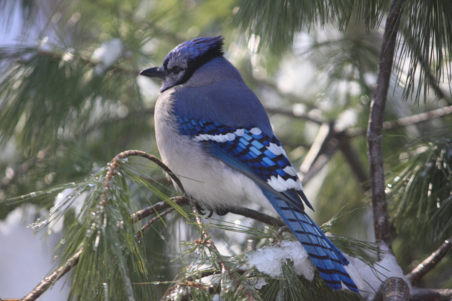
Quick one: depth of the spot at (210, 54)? From the lens, the spot at (210, 54) is about 47.5 centimetres away.
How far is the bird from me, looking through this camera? Relative to the camera, the bird sits at a depth of 39.5 centimetres.
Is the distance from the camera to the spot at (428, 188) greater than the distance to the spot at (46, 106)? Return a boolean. false
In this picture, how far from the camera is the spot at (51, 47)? The camera sees the spot at (51, 47) at a depth of 46.6 centimetres.
